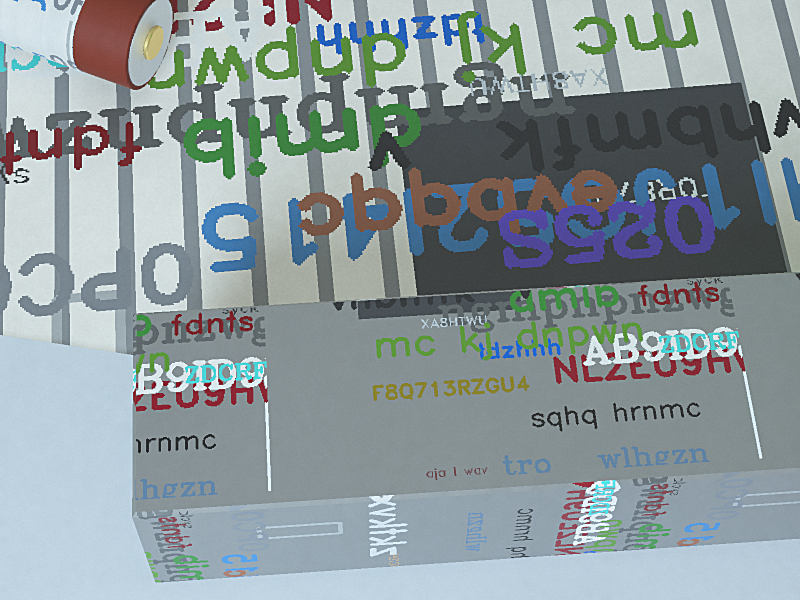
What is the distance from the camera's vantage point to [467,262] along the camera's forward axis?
0.417m

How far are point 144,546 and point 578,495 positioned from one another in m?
0.091

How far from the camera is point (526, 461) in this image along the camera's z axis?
0.347m

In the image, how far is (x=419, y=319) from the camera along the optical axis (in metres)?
0.363

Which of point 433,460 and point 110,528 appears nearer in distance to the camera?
point 433,460

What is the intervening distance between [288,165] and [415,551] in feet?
0.368

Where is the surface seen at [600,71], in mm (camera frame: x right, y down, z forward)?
(52, -60, 445)

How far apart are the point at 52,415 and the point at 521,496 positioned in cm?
11.7

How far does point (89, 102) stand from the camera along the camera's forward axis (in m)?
0.440

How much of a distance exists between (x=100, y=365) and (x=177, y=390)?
0.053m

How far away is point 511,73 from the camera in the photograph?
445 millimetres

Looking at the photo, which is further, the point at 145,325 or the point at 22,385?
the point at 22,385

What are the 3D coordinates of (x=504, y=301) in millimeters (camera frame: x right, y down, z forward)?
(22, 0, 366)

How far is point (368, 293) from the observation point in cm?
41.2

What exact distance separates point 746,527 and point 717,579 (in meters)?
0.014

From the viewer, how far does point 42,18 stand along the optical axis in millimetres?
426

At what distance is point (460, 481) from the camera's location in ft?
1.132

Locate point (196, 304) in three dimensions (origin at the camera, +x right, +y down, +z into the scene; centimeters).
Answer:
(-4.9, 0.1, 41.1)

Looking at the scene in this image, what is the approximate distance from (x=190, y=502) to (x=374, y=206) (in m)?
0.110

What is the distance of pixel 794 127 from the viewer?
43.7 cm
